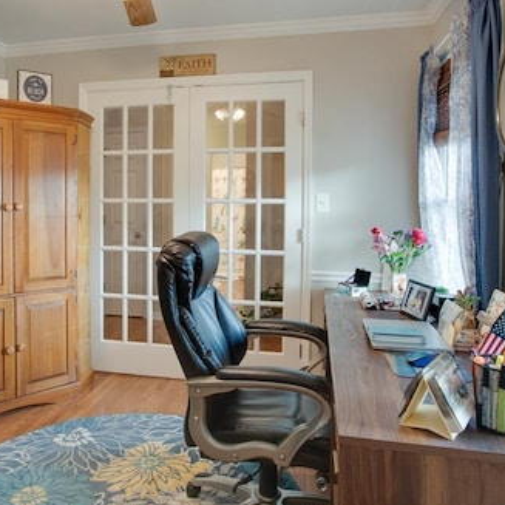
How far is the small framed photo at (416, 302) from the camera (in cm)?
187.0
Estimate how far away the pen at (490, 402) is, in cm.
91.3
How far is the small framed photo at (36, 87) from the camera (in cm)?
291.8
